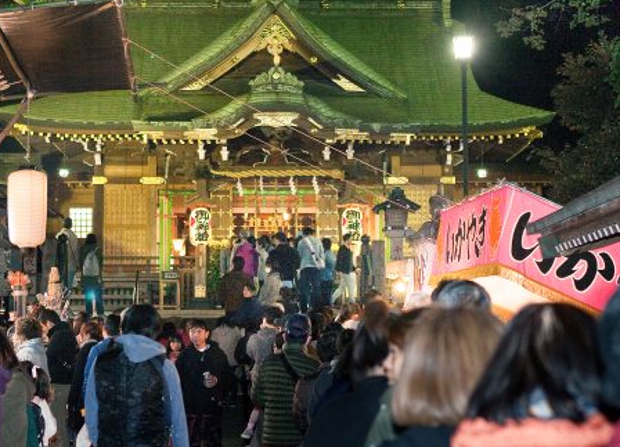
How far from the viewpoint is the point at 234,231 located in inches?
1099

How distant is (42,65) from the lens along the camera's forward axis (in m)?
9.95

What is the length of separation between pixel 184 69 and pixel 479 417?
24383 millimetres

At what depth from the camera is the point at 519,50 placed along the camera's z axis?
1661 inches

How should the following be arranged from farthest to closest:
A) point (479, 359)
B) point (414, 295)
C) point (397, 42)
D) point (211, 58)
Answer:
point (397, 42) → point (211, 58) → point (414, 295) → point (479, 359)

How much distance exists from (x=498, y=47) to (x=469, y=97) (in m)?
14.5

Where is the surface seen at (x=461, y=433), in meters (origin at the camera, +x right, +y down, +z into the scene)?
(0.38, 0.53, 2.64)

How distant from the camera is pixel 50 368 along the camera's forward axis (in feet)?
44.1

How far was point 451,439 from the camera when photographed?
2.89 meters

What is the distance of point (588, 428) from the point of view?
2.58 meters

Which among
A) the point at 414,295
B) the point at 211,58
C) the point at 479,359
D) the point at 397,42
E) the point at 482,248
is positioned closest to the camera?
the point at 479,359

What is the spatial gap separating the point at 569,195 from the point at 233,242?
8.40m

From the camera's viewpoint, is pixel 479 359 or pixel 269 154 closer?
pixel 479 359

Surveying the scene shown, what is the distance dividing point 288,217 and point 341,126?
12.8ft

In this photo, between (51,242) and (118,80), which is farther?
(51,242)

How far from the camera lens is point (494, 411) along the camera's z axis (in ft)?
8.60

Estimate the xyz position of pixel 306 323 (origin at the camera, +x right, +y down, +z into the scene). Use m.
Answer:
(-0.03, 0.87, 9.07)

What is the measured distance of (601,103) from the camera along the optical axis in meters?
23.2

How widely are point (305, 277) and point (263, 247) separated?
3287 millimetres

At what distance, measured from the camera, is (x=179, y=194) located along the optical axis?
2770 centimetres

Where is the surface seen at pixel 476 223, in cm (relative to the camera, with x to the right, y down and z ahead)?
(156, 0, 977)

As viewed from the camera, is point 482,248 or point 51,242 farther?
point 51,242

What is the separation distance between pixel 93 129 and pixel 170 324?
13.6 metres
